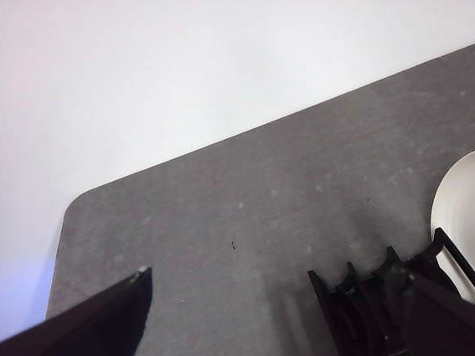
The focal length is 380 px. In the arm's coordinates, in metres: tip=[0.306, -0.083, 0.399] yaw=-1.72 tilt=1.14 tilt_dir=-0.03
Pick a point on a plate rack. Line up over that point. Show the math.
Plate rack: pixel (365, 327)
Spot straight below the gripper: below the image
Error right in the image ≈ 0.026 m
Error up in the image ≈ 0.142 m
Image right, in the arm's axes = (cos(yaw), sin(yaw)) = (cos(-1.72), sin(-1.72)) = (-0.149, -0.989)
Image up, in the arm's axes = (-sin(yaw), cos(yaw)) = (0.989, -0.149)
Move = error right * image right + error up * image up = 0.026 * (-0.149, -0.989) + 0.142 * (0.989, -0.149) = (0.137, -0.047) m
Target = tip + move = (0.306, -0.083) + (0.137, -0.047) = (0.443, -0.130) m
Length of the move = sqrt(0.137^2 + (-0.047)^2) = 0.145 m
Lined up already (within 0.02 m)? 0.145 >= 0.02, so no
